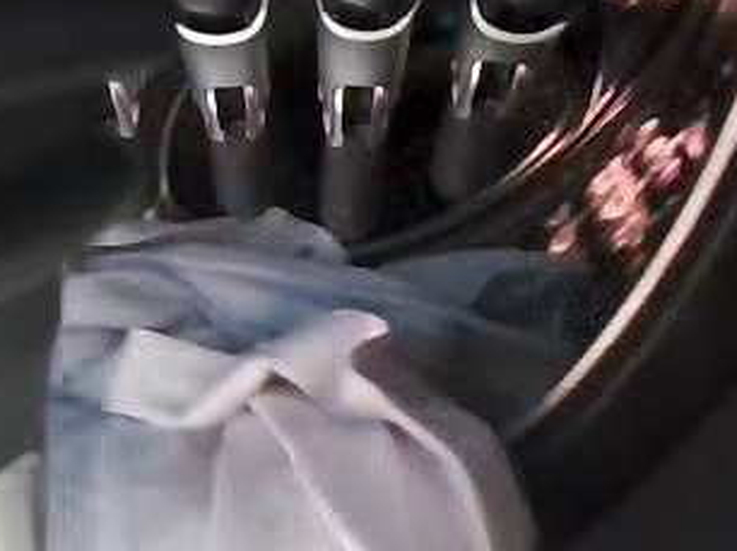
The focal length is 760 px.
Question: What's the camera's distance to the surface at (71,232)?
Answer: Its depth is about 5.8 centimetres.

Question: Quick one: depth of the surface at (95,58)?
Answer: It's 5.5 centimetres away.

Question: Estimate how far from the lens the surface at (32,535) is.
Answer: Roughly 7.1 centimetres from the viewpoint.

Question: Can you tell how far the surface at (46,326) is from the camera?
Answer: Roughly 6.2 centimetres.

Question: Guess how far the surface at (51,323) is from the lens.
Answer: Roughly 6.3 centimetres from the viewpoint.

Question: From where this photo was taken, how far away is the surface at (39,6)?
Answer: Roughly 4.9 centimetres from the viewpoint.

Question: what is distance between the surface at (71,232) and the surface at (51,323)
Answer: ~1.0 centimetres

